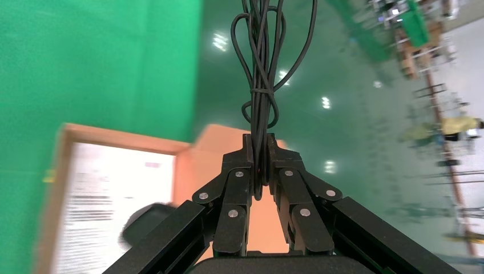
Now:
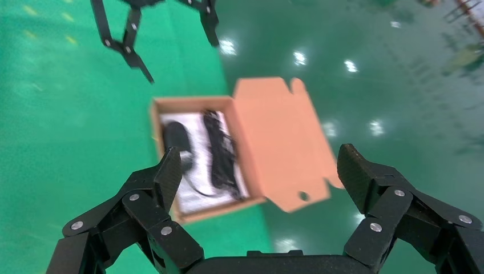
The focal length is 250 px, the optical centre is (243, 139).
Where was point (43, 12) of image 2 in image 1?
out of view
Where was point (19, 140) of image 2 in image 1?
out of view
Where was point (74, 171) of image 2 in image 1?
out of view
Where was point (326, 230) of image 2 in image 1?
out of view
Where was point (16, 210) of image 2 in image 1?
out of view
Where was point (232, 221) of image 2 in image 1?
out of view
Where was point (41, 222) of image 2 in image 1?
out of view
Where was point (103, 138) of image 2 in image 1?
out of view
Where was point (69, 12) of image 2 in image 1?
out of view
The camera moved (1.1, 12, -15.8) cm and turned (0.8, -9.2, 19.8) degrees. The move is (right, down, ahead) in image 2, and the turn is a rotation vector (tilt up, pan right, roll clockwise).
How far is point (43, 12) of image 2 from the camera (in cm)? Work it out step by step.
Same point in image 1: out of view, so can't triangulate
Depth by eye ≈ 50.7 cm
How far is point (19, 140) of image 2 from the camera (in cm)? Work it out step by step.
Same point in image 1: out of view, so can't triangulate
Depth by eye ≈ 40.1 cm
